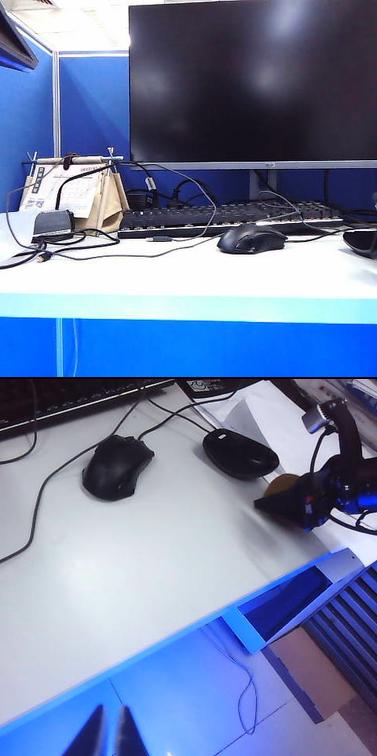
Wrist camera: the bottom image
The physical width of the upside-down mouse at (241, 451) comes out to 5.9 cm.
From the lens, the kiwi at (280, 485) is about 44.3 cm away.
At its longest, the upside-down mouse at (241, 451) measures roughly 10.3 cm.
